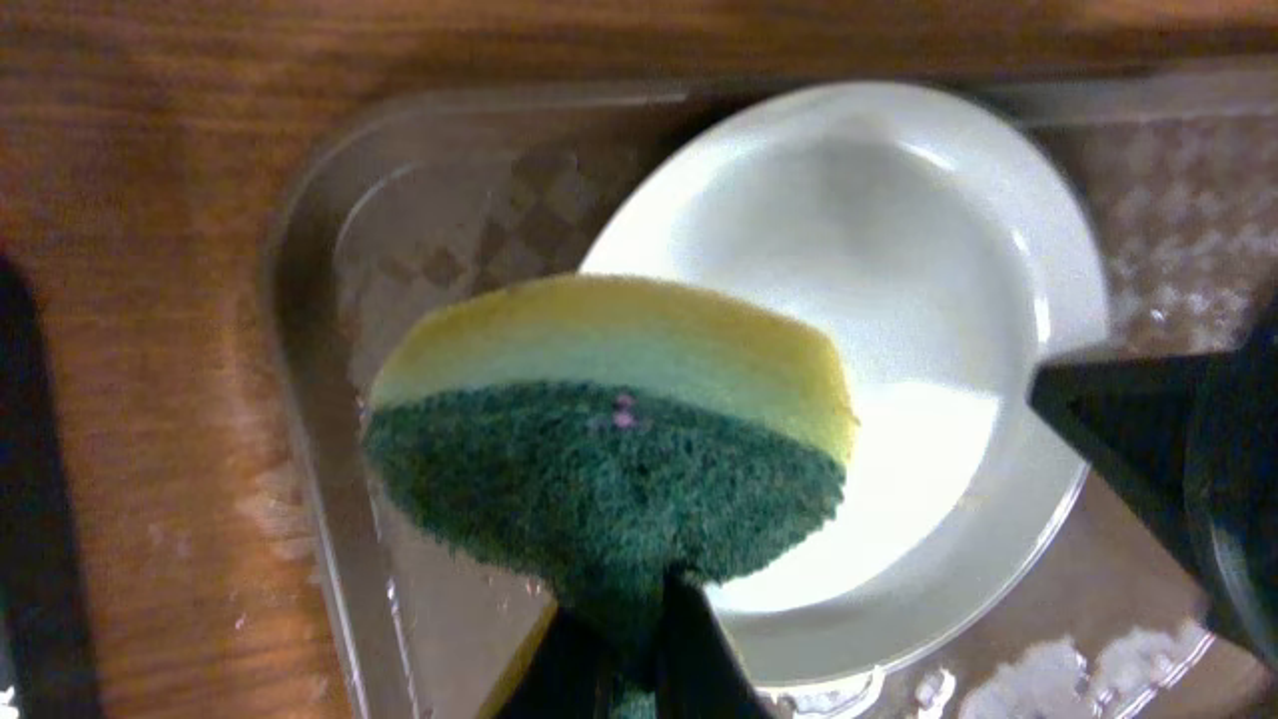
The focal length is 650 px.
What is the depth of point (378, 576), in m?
0.19
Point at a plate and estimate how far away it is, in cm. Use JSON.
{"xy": [863, 206], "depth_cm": 20.1}
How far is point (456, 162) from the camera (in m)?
0.17
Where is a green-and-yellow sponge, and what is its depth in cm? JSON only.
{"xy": [610, 436], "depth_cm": 6.6}
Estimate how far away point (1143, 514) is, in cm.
18.7
